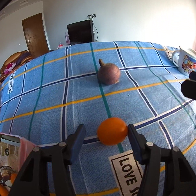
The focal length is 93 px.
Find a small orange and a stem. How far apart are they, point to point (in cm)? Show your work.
Small orange: at (112, 133), depth ~ 10.3 cm
Stem: at (101, 62), depth ~ 17.2 cm
Offset in the image plane ~ 11.5 cm
Depth offset = 17.2 - 10.3 = 6.9 cm
Distance = sqrt(offset in the image plane**2 + depth offset**2) = sqrt(11.5**2 + 6.9**2) = 13.4 cm
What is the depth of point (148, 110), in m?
0.152
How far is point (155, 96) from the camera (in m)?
0.174
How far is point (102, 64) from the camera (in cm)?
17.5
